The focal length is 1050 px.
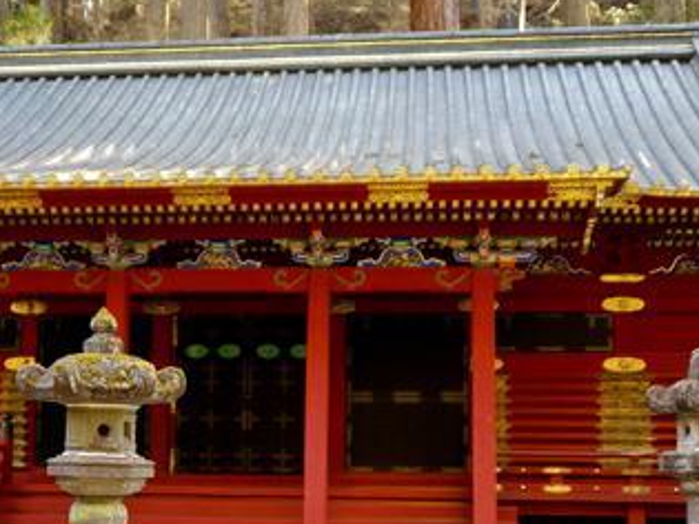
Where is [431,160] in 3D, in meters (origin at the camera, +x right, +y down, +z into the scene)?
(0.86, -1.05, 11.18)

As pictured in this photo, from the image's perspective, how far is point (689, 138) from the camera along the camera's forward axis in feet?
41.1

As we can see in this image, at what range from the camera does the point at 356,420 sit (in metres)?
12.8

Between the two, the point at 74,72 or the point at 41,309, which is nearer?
the point at 41,309

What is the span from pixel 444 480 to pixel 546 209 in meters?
3.50

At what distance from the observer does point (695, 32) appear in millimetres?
15351

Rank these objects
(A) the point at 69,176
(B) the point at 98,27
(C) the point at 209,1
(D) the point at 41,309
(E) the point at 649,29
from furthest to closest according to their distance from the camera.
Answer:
(B) the point at 98,27
(C) the point at 209,1
(E) the point at 649,29
(D) the point at 41,309
(A) the point at 69,176

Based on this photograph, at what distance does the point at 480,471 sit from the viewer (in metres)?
10.4

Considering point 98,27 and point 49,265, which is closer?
point 49,265

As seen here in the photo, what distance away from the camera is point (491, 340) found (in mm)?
10788

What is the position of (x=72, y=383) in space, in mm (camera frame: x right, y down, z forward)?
(-1771, 771, 6600)

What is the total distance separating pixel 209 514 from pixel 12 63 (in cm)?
823

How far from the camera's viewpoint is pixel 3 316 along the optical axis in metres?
12.9

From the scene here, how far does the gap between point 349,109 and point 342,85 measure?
3.66 feet

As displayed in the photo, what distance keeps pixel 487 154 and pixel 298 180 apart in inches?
98.2

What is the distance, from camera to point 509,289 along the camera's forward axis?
38.5ft

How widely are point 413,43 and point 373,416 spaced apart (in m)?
5.73

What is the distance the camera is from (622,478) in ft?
37.6

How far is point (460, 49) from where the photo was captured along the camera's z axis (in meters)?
15.4

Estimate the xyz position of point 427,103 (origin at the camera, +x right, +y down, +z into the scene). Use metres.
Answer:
(1.01, -2.06, 14.03)

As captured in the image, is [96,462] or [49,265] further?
[49,265]

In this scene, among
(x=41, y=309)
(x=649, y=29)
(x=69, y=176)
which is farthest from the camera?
(x=649, y=29)

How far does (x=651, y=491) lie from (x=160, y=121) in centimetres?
762
